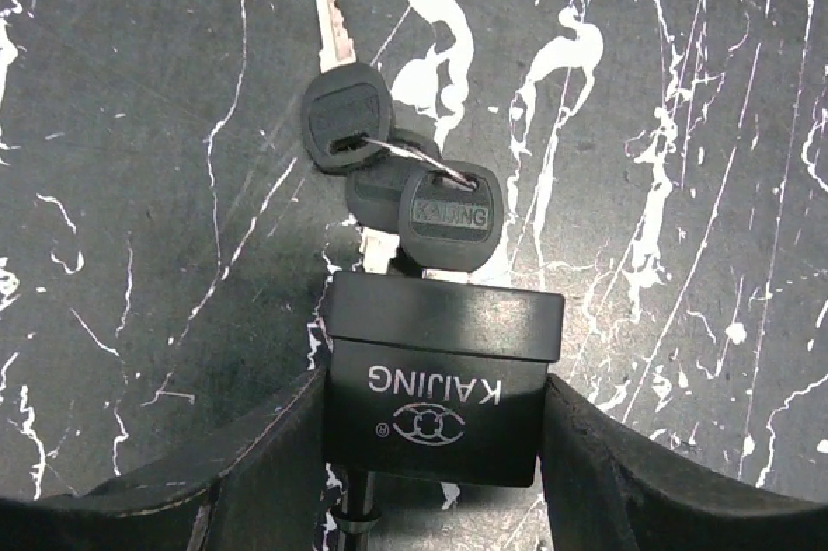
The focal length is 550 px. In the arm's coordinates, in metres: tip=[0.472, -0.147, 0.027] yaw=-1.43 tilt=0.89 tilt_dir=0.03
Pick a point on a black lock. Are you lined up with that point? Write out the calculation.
Black lock: at (441, 362)
Where the gripper would land if it went straight down: (432, 383)
Offset right in the picture ≈ 0.000 m
Offset up in the picture ≈ 0.007 m
Picture right, in the arm's axes = (cos(yaw), sin(yaw)) = (cos(-1.43), sin(-1.43)) = (0.140, -0.990)
Picture up, in the arm's axes = (-sin(yaw), cos(yaw)) = (0.990, 0.140)
Move = offset right × picture right + offset up × picture up = 0.000 × (0.140, -0.990) + 0.007 × (0.990, 0.140) = (0.007, 0.001) m
Goal = tip + move = (0.472, -0.147) + (0.007, 0.001) = (0.479, -0.146) m
Distance to move = √(0.007² + 0.001²) = 0.007 m
Lined up (within 0.02 m)? 0.007 < 0.02, so yes
